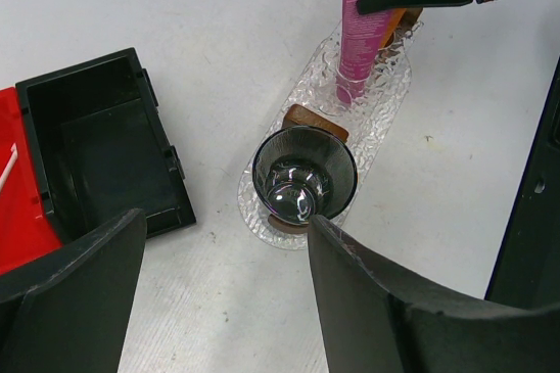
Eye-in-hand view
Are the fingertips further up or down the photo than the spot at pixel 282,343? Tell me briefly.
In the photo, the fingertips appear further up.
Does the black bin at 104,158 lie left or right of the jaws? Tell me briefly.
It's left for the black bin at 104,158.
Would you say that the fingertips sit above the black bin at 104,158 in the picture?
No.
